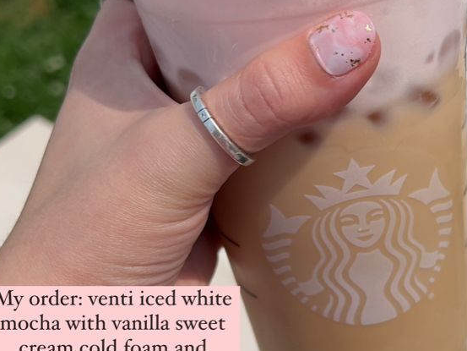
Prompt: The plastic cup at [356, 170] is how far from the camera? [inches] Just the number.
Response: 14.1

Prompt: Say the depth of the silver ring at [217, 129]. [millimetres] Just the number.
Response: 345

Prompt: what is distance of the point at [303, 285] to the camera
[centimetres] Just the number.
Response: 38.2

